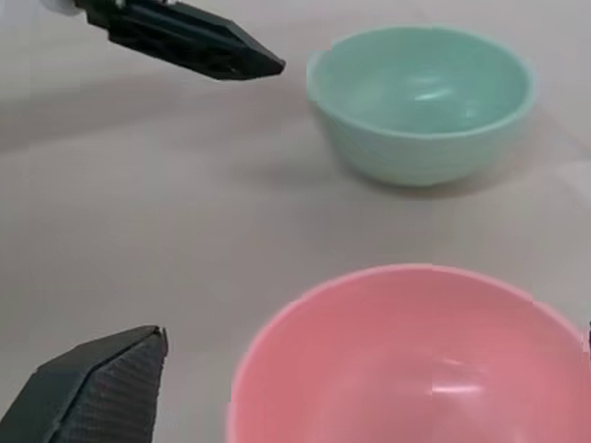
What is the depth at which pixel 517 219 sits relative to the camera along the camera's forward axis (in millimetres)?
344

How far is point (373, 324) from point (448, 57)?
9.32 inches

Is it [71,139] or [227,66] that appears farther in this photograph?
[71,139]

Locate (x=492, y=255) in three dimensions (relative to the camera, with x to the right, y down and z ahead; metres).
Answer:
(0.105, 0.018, 0.324)

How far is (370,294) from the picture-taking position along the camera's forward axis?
0.812 feet

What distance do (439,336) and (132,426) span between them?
0.628ft

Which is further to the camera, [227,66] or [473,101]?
[473,101]

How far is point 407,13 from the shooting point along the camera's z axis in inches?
21.57

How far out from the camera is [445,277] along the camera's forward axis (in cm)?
24.2

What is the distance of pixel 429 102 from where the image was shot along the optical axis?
0.415m

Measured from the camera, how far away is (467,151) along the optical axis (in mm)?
333

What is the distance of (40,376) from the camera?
7.7cm

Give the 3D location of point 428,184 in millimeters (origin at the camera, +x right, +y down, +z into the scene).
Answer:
(76, -21, 356)

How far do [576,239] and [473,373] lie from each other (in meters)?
0.119

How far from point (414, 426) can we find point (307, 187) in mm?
166

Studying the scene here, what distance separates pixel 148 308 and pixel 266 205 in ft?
0.308

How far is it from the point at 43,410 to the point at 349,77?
34.7cm

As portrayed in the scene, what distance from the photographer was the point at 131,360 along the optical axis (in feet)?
0.283

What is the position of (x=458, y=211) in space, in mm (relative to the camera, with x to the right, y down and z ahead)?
(93, -6, 351)

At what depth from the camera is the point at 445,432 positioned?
9.78 inches
